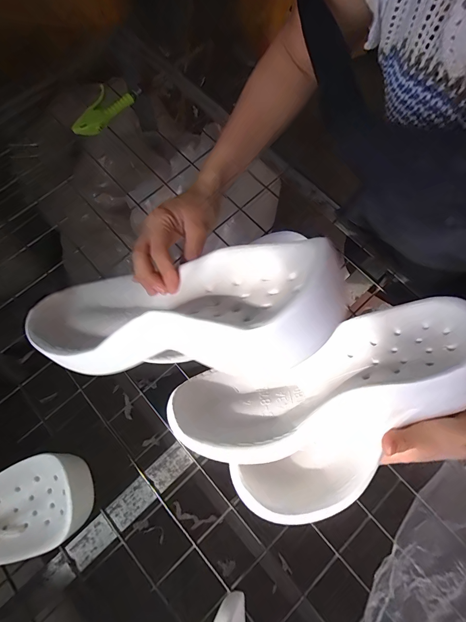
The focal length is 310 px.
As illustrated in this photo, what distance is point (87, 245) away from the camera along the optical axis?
678 millimetres

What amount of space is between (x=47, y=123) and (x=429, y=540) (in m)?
1.076

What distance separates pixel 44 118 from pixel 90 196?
0.641 feet

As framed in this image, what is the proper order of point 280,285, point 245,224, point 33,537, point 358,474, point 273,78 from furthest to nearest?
point 245,224 → point 33,537 → point 273,78 → point 358,474 → point 280,285

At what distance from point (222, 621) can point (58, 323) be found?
1.145 feet

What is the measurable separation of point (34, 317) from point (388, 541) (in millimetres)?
507

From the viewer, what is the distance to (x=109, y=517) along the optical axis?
0.423 meters

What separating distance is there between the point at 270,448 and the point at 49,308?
0.869 feet

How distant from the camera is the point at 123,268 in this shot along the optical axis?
719 mm

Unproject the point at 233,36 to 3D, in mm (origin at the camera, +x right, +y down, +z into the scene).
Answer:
(2, -1379, 1528)

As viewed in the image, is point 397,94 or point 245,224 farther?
point 245,224

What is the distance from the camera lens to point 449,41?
0.163 metres

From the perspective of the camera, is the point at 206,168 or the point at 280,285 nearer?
the point at 280,285

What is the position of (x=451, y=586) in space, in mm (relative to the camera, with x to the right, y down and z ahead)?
(273, 344, 394)

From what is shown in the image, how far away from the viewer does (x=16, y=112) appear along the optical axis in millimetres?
647

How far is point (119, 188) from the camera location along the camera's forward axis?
81.8cm

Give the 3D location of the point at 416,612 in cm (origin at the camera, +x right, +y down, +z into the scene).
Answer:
(22.8, 37.2, 39.1)

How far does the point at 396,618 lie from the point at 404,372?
33.5 cm

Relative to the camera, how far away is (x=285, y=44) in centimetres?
32.7

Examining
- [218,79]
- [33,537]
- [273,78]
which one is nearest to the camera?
[273,78]

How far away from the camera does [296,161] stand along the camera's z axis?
1.820 ft

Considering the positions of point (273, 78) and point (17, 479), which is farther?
point (17, 479)

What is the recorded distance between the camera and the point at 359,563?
406 mm
